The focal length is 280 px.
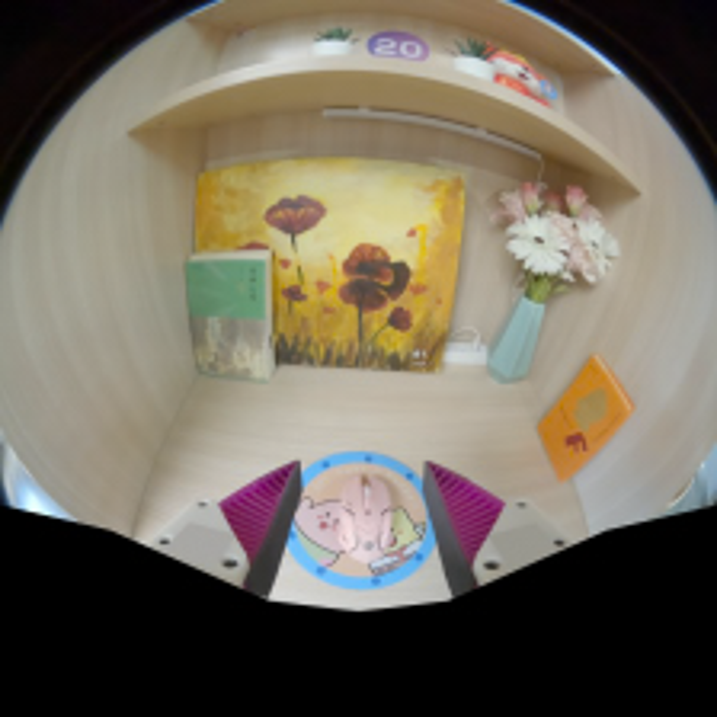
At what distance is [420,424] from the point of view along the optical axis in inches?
18.63

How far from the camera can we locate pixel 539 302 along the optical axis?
42.9 cm

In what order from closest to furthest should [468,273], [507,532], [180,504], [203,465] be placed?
[507,532] → [180,504] → [203,465] → [468,273]

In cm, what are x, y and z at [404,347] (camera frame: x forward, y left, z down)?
(53.9, -8.9, -2.0)

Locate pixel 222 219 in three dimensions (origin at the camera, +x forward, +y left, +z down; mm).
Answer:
(427, 253, -256)

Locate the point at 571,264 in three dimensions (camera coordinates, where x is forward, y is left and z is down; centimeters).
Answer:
(34.3, -35.3, -15.5)

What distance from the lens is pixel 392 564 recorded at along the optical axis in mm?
283

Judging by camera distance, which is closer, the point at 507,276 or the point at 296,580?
the point at 296,580

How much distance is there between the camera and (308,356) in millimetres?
553

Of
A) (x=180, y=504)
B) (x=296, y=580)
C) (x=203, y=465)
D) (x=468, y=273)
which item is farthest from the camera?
(x=468, y=273)

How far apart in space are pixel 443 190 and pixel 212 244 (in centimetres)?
42.8

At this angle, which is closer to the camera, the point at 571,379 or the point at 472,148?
the point at 472,148

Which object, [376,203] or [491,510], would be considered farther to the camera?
[376,203]

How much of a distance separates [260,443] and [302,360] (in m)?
0.196

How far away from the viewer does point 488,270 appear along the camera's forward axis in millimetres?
534

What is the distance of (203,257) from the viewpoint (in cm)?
42.5

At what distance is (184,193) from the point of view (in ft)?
1.185

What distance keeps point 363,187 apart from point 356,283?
0.171m

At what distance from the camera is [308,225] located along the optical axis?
1.430 ft

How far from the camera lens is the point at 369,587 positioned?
257 millimetres

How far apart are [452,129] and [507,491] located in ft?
2.000

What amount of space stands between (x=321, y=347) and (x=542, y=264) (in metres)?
0.425

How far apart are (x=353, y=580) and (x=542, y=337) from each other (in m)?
0.583
